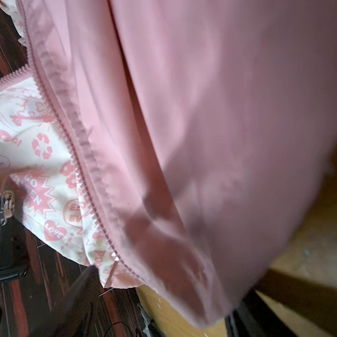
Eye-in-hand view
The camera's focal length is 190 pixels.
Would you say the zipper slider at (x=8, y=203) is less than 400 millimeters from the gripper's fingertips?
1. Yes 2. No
1
